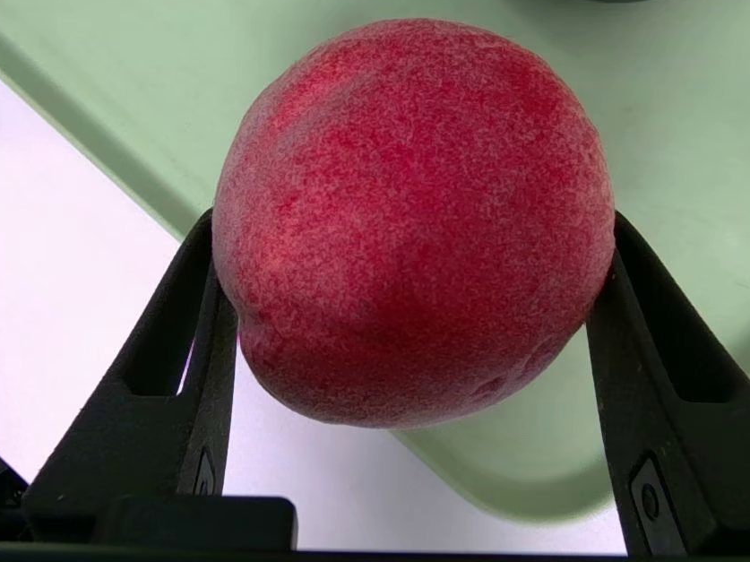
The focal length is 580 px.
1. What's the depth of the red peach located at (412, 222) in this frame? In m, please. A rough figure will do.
Maybe 0.08 m.
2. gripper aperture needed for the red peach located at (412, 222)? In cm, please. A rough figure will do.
roughly 6 cm
